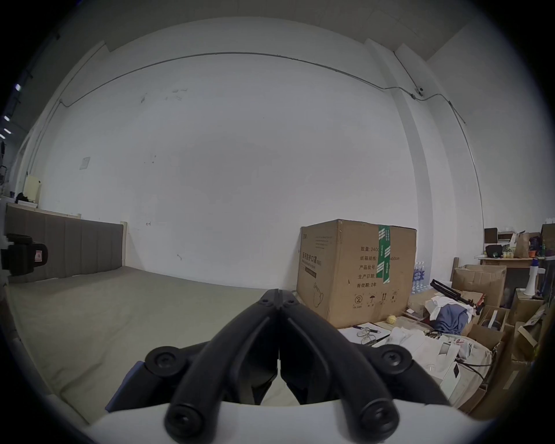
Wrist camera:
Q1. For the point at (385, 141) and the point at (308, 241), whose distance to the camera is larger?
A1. The point at (385, 141)

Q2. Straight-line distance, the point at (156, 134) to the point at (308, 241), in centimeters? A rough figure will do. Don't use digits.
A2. One hundred sixty-eight centimetres

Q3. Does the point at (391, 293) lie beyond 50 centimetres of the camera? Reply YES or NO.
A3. YES

